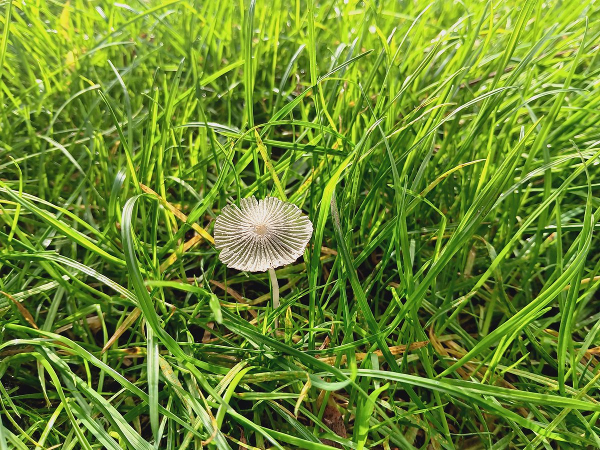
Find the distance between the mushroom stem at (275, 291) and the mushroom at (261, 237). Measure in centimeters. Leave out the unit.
1.3
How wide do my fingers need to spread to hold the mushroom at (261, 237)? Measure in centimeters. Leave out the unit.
2.2
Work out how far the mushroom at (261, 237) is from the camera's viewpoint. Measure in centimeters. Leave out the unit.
13.6
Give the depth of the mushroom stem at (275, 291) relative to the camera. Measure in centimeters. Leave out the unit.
13.8
